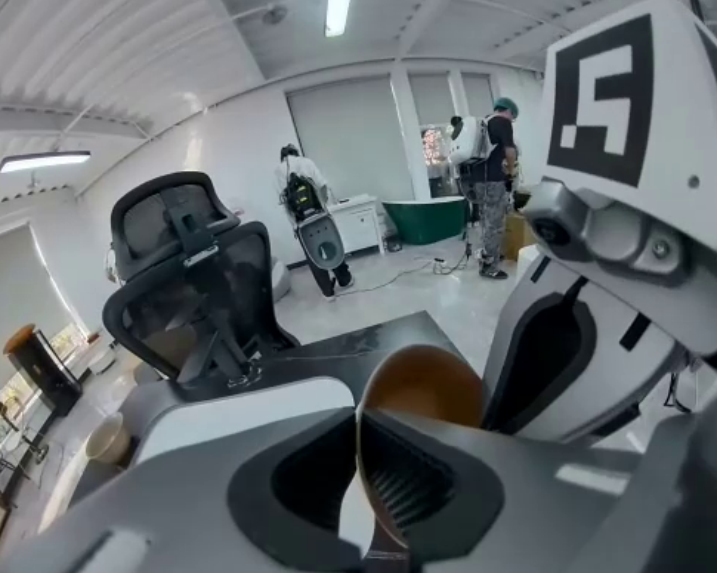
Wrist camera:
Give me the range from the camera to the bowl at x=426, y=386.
The camera sees the bowl at x=426, y=386 at a depth of 0.15 m.
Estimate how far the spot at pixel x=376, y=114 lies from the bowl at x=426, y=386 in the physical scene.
The distance of the bowl at x=426, y=386 from the spot at pixel x=376, y=114 is about 3.89 m.
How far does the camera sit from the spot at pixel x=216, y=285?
The distance from the camera to the spot at pixel x=216, y=285 comes out to 0.55 m.
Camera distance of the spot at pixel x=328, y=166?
The camera sees the spot at pixel x=328, y=166 at a depth of 3.13 m.
